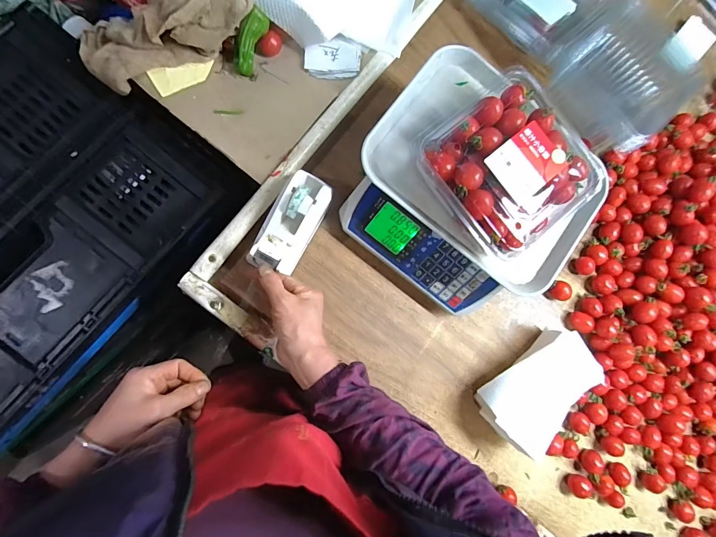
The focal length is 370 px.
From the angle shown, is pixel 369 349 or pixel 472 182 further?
pixel 369 349

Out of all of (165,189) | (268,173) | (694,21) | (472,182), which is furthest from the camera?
(694,21)

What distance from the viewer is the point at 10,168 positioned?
52.1cm

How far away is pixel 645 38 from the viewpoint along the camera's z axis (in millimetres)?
659

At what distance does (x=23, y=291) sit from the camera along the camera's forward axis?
1.702ft

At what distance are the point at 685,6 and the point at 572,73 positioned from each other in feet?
0.975

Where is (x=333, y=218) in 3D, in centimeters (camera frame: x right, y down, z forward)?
(-3.6, -7.1, 52.8)

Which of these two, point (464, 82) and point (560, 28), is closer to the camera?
point (464, 82)

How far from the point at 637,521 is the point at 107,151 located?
98.3 cm

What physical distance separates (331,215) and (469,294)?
0.222 metres

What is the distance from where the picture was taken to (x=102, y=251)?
0.540 meters

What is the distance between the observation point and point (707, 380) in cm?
56.9

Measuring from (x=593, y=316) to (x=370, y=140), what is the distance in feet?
1.432

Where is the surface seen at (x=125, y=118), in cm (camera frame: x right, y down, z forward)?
(-34.9, -22.5, 55.2)

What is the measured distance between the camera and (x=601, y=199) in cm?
46.9

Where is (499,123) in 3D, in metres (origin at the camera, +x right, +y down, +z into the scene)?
(0.158, -0.162, 0.411)

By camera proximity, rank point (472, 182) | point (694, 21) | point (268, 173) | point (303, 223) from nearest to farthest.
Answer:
point (472, 182) < point (303, 223) < point (268, 173) < point (694, 21)

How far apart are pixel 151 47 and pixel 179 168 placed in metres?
0.159

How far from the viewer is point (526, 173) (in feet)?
1.273

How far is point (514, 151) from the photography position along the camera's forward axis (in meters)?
0.387

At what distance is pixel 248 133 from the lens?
1.674ft

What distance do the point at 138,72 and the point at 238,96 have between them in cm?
13.1

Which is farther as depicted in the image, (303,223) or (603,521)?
(603,521)
